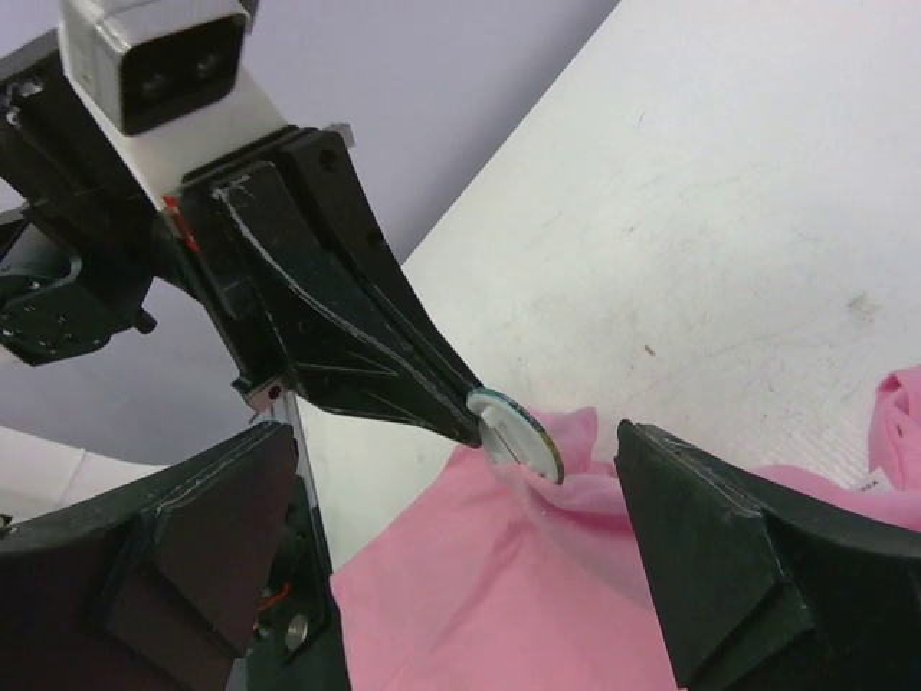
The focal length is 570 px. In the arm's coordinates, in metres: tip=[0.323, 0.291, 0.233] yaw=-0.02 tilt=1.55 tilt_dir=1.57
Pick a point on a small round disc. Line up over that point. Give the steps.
Small round disc: pixel (513, 435)
Going straight down, the gripper lands at: (551, 477)
Error right in the image ≈ -0.008 m
Error up in the image ≈ 0.015 m
Image right, in the arm's axes = (cos(yaw), sin(yaw)) = (cos(-0.02), sin(-0.02)) = (1.000, -0.020)
Image up, in the arm's axes = (-sin(yaw), cos(yaw)) = (0.020, 1.000)
Move = error right × image right + error up × image up = -0.008 × (1.000, -0.020) + 0.015 × (0.020, 1.000) = (-0.008, 0.015) m
Goal = tip + move = (0.323, 0.291) + (-0.008, 0.015) = (0.315, 0.306) m
Length of the move = √((-0.008)² + 0.015²) = 0.017 m
Already lined up (within 0.02 m)? 0.017 < 0.02, so yes
